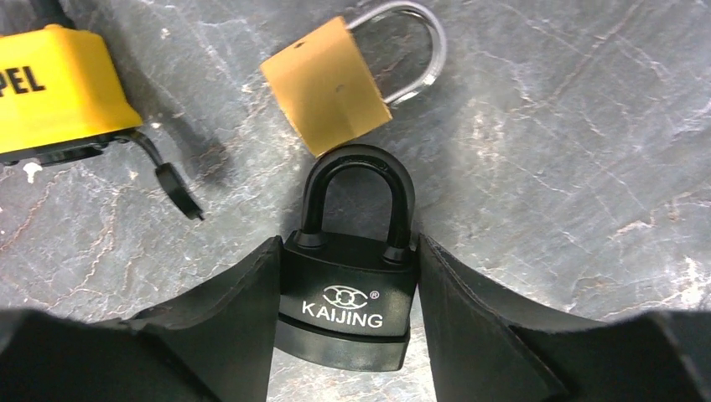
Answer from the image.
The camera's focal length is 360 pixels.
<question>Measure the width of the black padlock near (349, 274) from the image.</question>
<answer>4.9 cm.</answer>
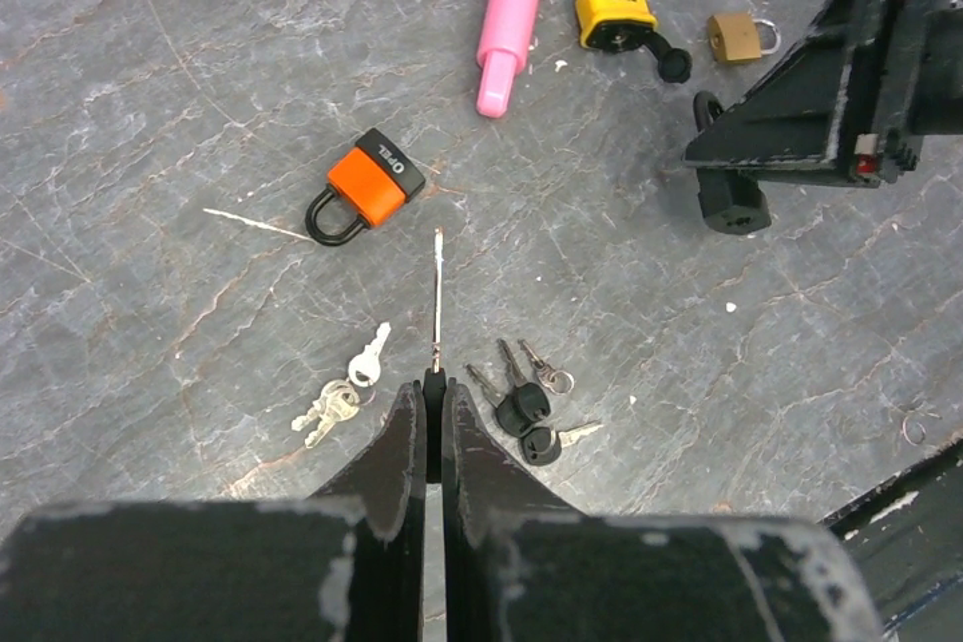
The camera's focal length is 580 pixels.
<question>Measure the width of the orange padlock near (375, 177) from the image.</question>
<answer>4.2 cm.</answer>
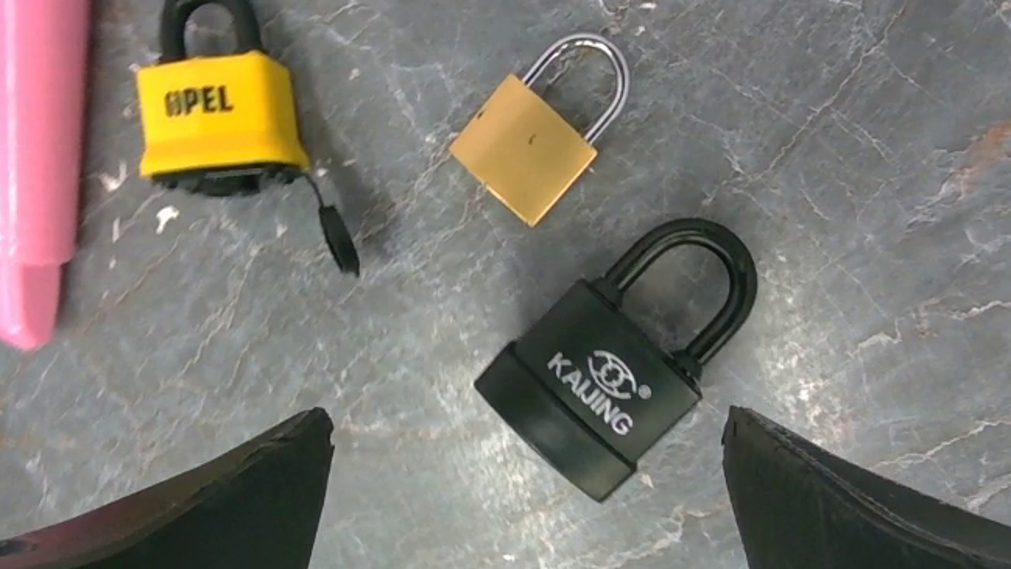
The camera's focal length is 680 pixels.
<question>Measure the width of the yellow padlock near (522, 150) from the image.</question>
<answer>3.5 cm.</answer>
